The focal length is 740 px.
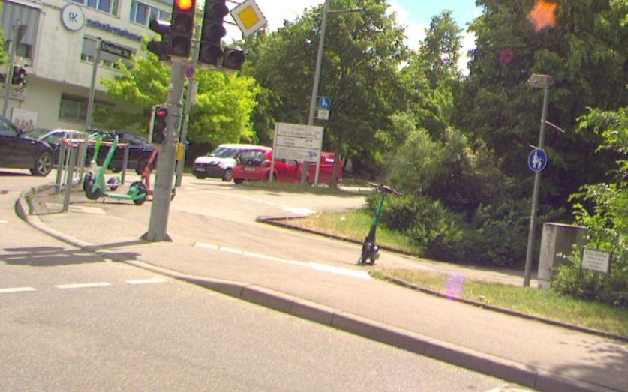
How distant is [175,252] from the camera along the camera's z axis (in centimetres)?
953

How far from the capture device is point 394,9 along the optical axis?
28486 mm

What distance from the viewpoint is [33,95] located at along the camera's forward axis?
4536 cm

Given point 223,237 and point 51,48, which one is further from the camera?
point 51,48

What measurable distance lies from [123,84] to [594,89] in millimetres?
30201

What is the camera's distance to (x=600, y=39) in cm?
2112

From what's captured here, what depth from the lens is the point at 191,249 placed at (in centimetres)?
974

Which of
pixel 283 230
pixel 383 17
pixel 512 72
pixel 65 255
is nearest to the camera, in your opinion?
pixel 65 255

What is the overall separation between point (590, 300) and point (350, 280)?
471 centimetres

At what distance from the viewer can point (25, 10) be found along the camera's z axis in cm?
4214

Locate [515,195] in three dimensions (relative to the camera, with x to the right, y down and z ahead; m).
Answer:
(6.13, -0.01, 21.92)

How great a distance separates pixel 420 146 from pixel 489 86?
548cm

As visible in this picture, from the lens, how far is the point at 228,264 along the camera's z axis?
29.8 feet

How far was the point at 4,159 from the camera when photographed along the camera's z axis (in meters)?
18.9

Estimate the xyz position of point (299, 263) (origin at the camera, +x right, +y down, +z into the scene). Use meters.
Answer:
(-0.15, 0.87, 10.34)

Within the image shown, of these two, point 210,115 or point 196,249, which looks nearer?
point 196,249

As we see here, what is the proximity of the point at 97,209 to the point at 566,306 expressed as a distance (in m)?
7.71

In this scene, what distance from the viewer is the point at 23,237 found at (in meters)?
9.85

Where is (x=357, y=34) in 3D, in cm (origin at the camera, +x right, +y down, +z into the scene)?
(163, -564, 2688)

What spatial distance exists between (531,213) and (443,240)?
3990 mm

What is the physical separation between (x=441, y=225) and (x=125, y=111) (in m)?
35.5

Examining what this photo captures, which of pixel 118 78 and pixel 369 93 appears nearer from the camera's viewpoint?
pixel 369 93

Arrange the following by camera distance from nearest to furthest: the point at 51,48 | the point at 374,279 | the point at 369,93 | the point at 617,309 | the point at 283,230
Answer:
1. the point at 374,279
2. the point at 617,309
3. the point at 283,230
4. the point at 369,93
5. the point at 51,48
